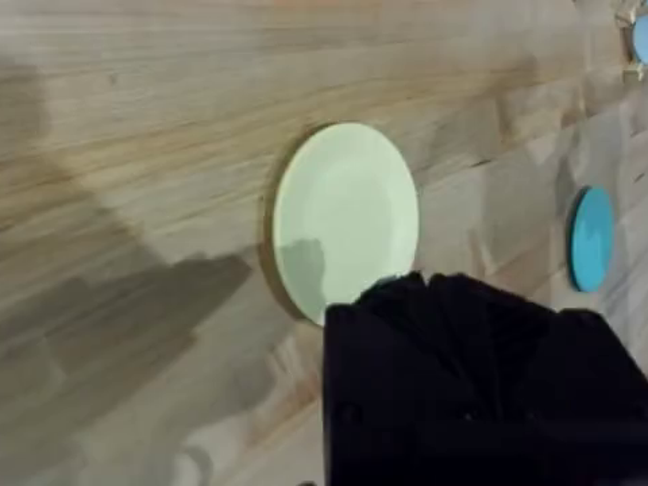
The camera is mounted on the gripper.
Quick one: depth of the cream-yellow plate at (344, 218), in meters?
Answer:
0.278 m.
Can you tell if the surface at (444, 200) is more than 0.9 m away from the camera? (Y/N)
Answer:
N.
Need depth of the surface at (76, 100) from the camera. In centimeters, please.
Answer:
18.1 cm.
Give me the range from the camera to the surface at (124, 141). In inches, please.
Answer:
7.6 in.
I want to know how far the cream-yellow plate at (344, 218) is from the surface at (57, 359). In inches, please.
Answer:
6.2 in.
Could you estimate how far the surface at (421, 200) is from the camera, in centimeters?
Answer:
33.2 cm.
